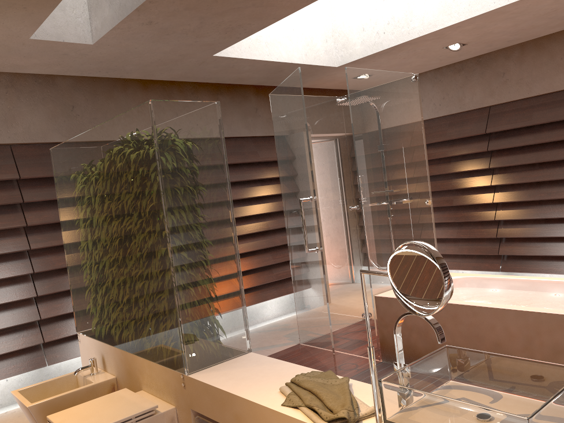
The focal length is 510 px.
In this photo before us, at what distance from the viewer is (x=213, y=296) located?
233 cm

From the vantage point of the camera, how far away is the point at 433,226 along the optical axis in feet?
14.3

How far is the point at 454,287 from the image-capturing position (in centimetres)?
411

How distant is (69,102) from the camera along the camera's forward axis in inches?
173

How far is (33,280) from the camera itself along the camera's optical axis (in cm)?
414

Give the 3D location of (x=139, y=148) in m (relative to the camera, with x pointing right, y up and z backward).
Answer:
(-0.64, 0.29, -2.31)

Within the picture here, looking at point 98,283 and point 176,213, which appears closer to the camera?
point 176,213

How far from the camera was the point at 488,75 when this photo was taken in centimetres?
549

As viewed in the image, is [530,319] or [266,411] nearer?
[266,411]

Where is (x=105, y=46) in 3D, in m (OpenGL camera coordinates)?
(-1.22, 1.14, -3.56)

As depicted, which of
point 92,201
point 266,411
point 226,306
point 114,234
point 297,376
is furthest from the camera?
point 92,201

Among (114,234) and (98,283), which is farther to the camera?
(98,283)

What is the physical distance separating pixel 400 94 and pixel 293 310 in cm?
295

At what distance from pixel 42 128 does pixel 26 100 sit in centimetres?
25

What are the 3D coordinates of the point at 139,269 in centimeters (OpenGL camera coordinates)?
(-69, -28, -247)

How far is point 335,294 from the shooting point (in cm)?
481

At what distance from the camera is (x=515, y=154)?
5.34 metres

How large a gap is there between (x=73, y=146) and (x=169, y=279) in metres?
1.20

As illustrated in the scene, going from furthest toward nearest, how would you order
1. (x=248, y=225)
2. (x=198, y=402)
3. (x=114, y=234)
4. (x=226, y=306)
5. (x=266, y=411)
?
(x=248, y=225)
(x=114, y=234)
(x=226, y=306)
(x=198, y=402)
(x=266, y=411)

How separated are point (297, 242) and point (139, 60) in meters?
1.90

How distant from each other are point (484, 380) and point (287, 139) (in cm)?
284

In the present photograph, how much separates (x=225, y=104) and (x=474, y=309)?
3372mm

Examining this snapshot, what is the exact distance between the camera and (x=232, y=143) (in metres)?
5.53
